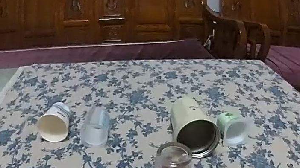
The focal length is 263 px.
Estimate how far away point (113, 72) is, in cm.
90.0
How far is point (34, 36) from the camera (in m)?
1.547
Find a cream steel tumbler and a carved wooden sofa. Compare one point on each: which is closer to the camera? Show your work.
Cream steel tumbler: at (195, 127), depth ≈ 51.8 cm
Carved wooden sofa: at (67, 5), depth ≈ 151.1 cm
Compare the depths: 51.8 < 151.1
Answer: cream steel tumbler
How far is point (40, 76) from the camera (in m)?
0.874
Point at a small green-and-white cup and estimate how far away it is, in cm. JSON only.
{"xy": [233, 128], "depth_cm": 54.0}
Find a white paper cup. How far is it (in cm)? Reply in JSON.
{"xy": [54, 122], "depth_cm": 54.9}
